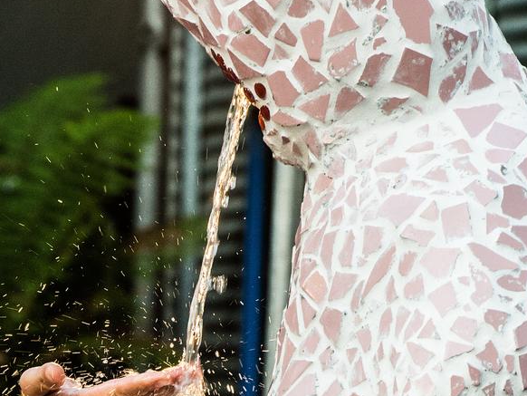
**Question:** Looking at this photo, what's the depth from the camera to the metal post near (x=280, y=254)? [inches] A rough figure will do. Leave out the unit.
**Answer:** 90

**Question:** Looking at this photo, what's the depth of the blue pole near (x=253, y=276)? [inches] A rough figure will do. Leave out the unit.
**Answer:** 96

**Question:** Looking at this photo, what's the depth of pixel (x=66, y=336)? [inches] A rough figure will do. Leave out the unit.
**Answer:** 89

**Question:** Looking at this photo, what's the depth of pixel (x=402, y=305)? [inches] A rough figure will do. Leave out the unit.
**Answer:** 41

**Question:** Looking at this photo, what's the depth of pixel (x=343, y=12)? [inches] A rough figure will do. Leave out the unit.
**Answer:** 42

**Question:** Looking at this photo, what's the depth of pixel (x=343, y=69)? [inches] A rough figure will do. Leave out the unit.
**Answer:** 43

